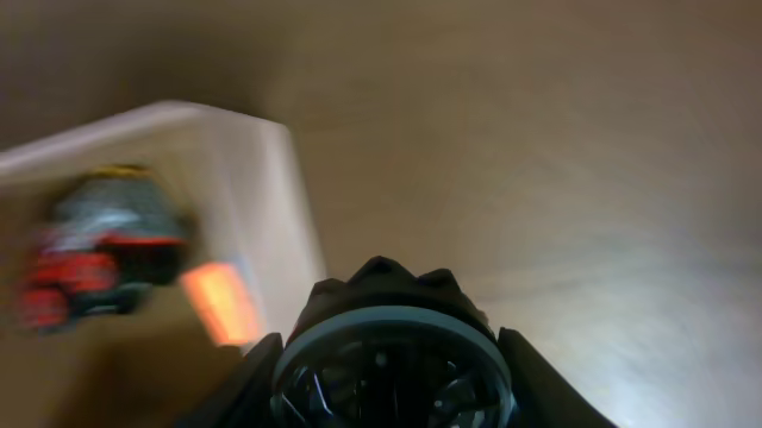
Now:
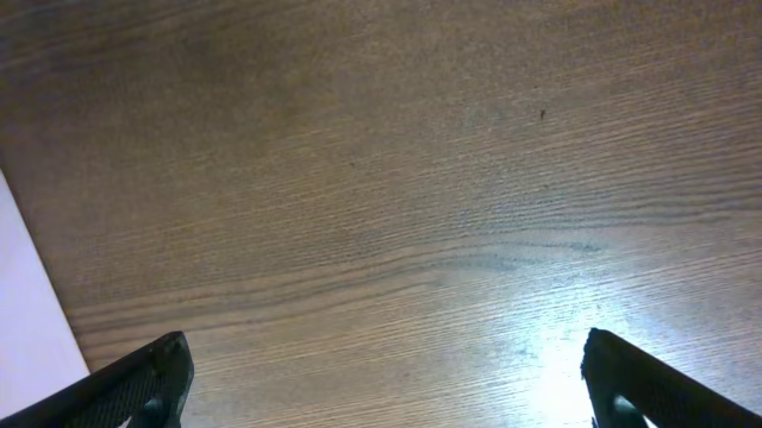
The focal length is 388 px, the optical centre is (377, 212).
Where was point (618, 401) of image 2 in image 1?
on the gripper
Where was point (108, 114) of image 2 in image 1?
[394, 127]
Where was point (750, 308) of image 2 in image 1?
out of view
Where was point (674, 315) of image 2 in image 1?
out of view
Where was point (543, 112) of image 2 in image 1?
out of view
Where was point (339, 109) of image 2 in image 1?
[608, 128]
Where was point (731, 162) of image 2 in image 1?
out of view
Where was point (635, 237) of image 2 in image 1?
out of view
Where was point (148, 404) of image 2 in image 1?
on the gripper
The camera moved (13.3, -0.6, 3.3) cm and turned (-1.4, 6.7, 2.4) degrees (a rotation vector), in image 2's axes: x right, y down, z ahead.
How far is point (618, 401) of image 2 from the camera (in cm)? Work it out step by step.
Match in image 1: it moves with the camera, so can't triangulate
Estimated depth ≈ 8.1 cm
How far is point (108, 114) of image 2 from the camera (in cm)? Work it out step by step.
Match in image 1: (394, 127)
Lens distortion: small
Corrected for the turn = (394, 127) rotated by (1.4, -6.7, -2.4) degrees = (345, 117)
Disparity in x = 345 - 108 = 237 px
Pixels from centre = 345 - 377 = -32 px
Depth = (focal length × move right - pixels from centre × move ahead) / disparity = (388 × 13.3 - (-32) × 3.3) / 237 = (5160.4 - (-105.6)) / 237 = 5266 / 237 = 22.2 cm
